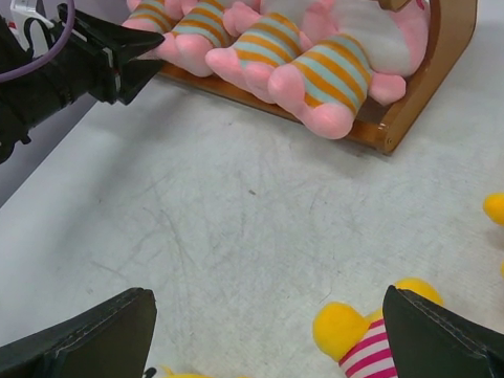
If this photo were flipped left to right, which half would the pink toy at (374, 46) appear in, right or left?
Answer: Left
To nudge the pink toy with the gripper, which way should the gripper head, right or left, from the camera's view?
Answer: Right
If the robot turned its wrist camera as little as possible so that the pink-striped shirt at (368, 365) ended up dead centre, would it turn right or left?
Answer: Right
